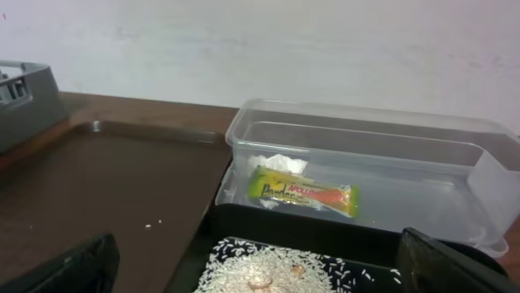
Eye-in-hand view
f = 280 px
How far must the arm move sideways so the gripper is aligned with the black tray at [364, 245] in meters? Answer in a sentence. The side offset from the fingertips to the black tray at [364, 245] works out to 0.109 metres right.
From the fingertips, how far forward (along the gripper axis) is the black tray at [364, 245] in meters? Answer in a sentence. The axial distance from the jaws to the black tray at [364, 245] is 0.142 metres.
